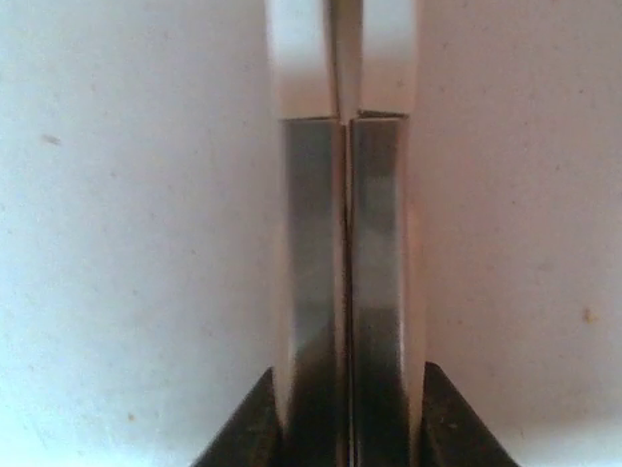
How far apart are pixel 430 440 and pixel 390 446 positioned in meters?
0.011

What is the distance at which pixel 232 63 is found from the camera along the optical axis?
0.285 ft

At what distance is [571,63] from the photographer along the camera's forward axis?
0.086 m

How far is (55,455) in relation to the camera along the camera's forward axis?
0.326 feet

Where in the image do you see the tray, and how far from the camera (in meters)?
(83, 226), 0.092 meters

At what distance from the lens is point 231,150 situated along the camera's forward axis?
0.293ft

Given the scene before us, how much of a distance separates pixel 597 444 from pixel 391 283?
2.34 inches

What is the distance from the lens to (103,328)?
9.5 centimetres

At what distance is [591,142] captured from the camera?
88 mm

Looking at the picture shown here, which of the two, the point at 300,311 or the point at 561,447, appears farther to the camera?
the point at 561,447

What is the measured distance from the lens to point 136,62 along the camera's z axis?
87 millimetres

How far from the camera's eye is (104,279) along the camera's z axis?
94 millimetres

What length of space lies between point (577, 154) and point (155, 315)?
0.080 metres

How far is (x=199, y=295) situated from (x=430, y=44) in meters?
0.059

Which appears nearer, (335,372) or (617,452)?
(335,372)

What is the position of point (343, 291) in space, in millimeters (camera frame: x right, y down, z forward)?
(5, 8, 76)

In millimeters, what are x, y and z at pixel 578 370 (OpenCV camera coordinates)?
(50, 26, 96)
